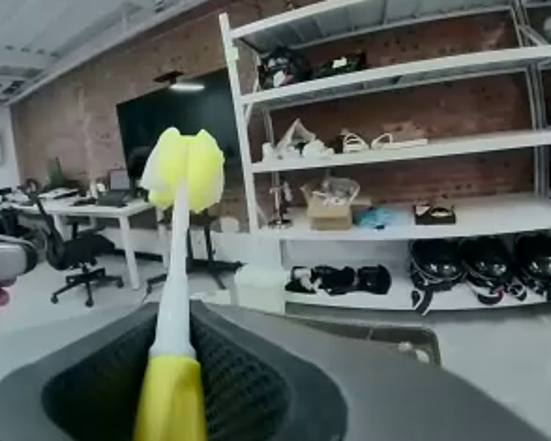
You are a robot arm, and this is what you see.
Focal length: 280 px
Distance of the point at (317, 184) from the lens?
Answer: Approx. 1.89 m.
I'd like the distance from the camera to the point at (402, 156).
Answer: Approx. 1.45 m.
How much more distant from the viewpoint is the point at (79, 70) than the point at (398, 115)?
Answer: Approx. 0.59 m.
